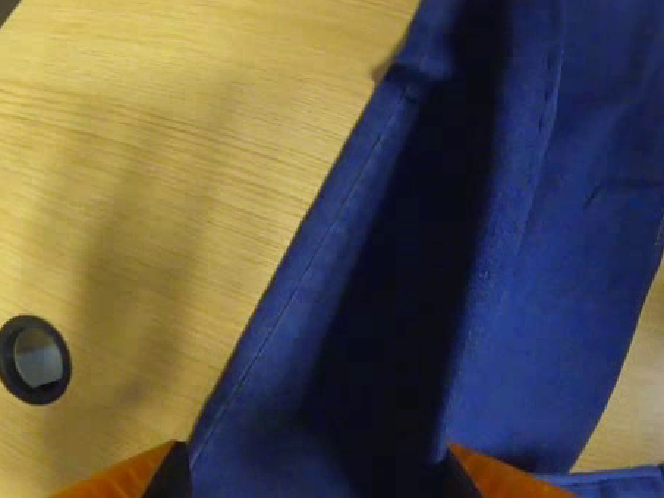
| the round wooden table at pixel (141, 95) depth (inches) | 8.1 |
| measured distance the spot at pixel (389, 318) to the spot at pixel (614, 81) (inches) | 7.4 |
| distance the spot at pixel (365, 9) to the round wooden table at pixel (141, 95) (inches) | 4.9 |
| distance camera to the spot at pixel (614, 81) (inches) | 8.0 |
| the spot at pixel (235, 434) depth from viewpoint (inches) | 7.2 |
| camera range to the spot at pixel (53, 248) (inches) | 7.7 |
